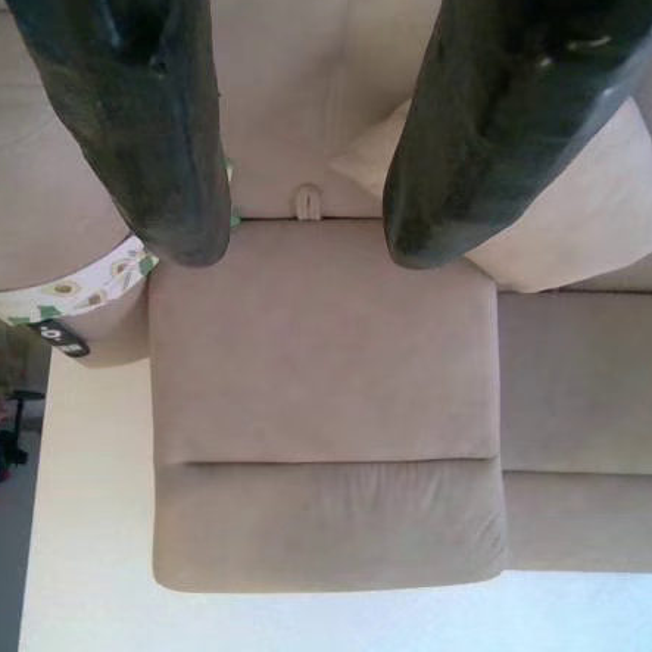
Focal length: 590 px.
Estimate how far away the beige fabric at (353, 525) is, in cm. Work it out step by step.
Actual size ~ 56.8 cm
Edges: (157, 529), (504, 523)
Apparent size = sqrt((504 - 157)**2 + (529 - 523)**2) = 347 px
Distance = focal length * actual size / apparent size = 590 * 56.8 / 347 = 96.6 cm
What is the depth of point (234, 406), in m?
0.974
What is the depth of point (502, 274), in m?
0.916
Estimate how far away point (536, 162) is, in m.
0.067
